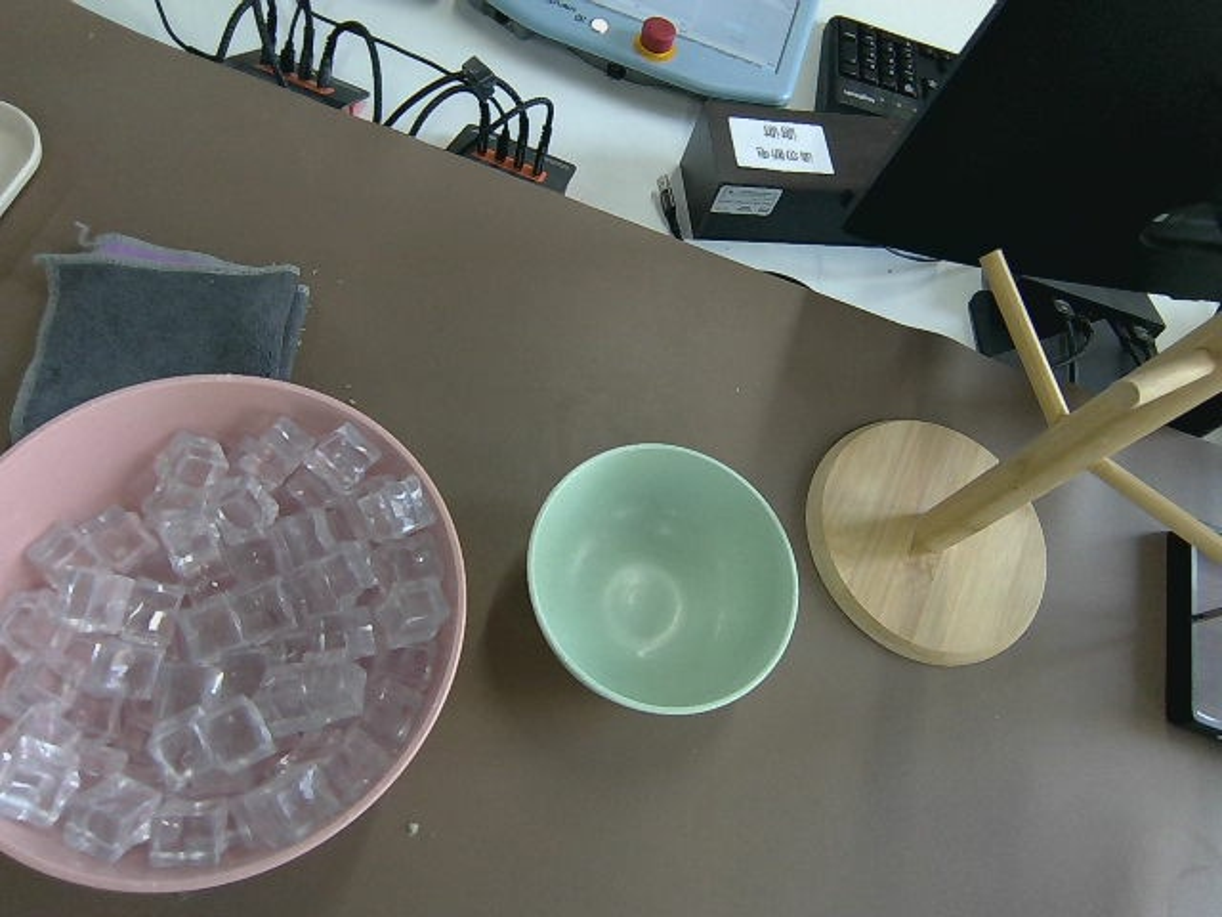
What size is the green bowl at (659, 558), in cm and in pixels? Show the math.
Actual size ≈ 13.2 cm
Edge pixels: (619, 448), (705, 709)
Size in pixels = sqrt((705 - 619)^2 + (709 - 448)^2) = 275 px
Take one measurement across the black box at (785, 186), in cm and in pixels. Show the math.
Actual size ≈ 10.1 cm
Edge pixels: (780, 241), (793, 112)
Size in pixels = sqrt((793 - 780)^2 + (241 - 112)^2) = 130 px
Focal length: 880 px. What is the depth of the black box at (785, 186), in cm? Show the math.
Distance = focal length * actual size / size in pixels = 880 * 10.1 / 130 = 68.4 cm
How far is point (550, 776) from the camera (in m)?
0.429
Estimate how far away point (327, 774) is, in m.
0.337
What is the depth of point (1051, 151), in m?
0.502
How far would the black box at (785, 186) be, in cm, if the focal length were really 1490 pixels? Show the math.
Distance = focal length * actual size / size in pixels = 1490 * 10.1 / 130 = 115.8 cm
